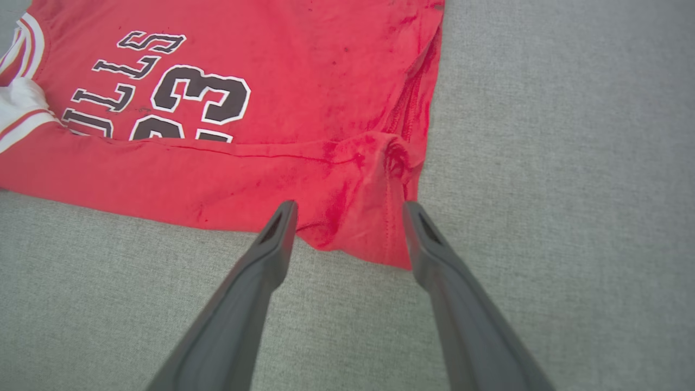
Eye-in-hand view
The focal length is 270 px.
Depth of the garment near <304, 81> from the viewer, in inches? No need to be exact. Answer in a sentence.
Its depth is about 8 in.
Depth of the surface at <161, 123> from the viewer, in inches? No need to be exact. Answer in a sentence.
Its depth is about 8 in.
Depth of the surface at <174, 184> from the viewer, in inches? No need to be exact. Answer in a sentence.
Its depth is about 7 in.
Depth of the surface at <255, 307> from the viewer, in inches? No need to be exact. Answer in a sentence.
Its depth is about 3 in.
